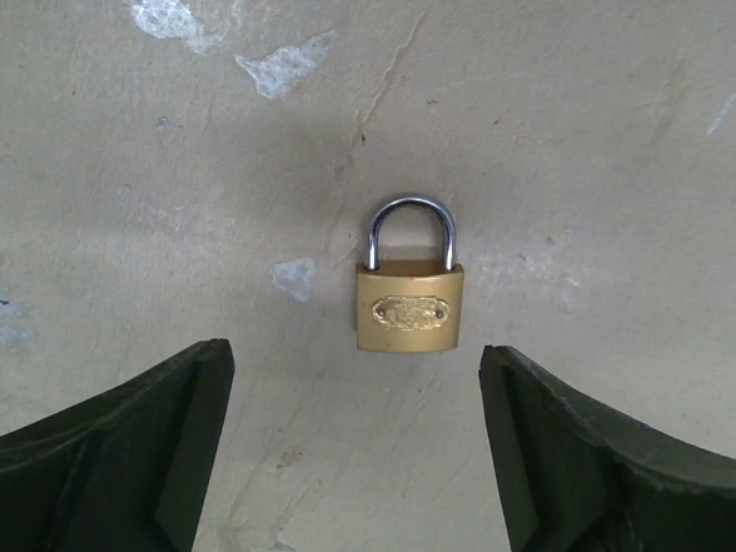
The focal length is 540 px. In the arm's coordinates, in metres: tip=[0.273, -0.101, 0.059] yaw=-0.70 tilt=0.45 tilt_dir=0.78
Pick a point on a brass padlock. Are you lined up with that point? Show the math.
Brass padlock: pixel (409, 289)
Going straight down, the gripper lands at: (354, 293)
Error right in the picture ≈ 0.019 m
Error up in the picture ≈ 0.002 m
Picture right, in the arm's axes = (cos(yaw), sin(yaw)) = (cos(-0.70), sin(-0.70)) = (0.765, -0.644)
Picture up, in the arm's axes = (-sin(yaw), cos(yaw)) = (0.644, 0.765)
Move = error right × picture right + error up × picture up = 0.019 × (0.765, -0.644) + 0.002 × (0.644, 0.765) = (0.016, -0.011) m
Target = tip + move = (0.273, -0.101) + (0.016, -0.011) = (0.289, -0.112) m
Distance to move = √(0.016² + (-0.011)²) = 0.019 m
Lined up (within 0.02 m)? 0.019 < 0.02, so yes
